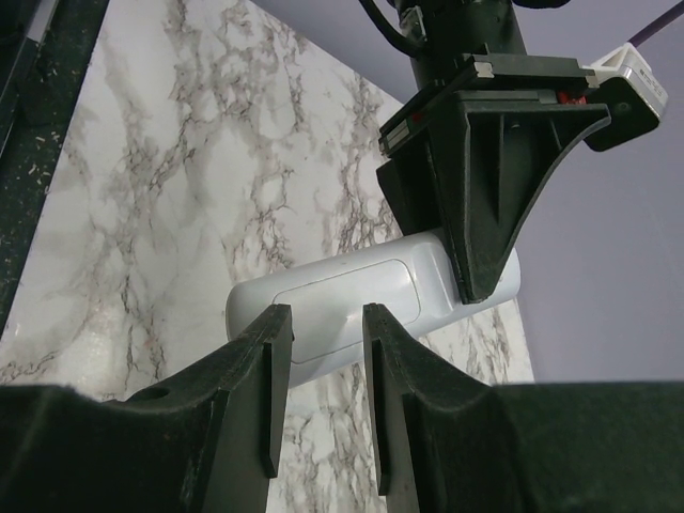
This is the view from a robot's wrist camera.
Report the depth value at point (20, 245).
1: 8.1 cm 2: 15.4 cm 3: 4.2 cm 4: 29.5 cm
4
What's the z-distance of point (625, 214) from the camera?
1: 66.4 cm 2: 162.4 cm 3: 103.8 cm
1
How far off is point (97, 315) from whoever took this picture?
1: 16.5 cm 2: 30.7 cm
2
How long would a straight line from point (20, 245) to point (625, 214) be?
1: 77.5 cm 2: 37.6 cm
1
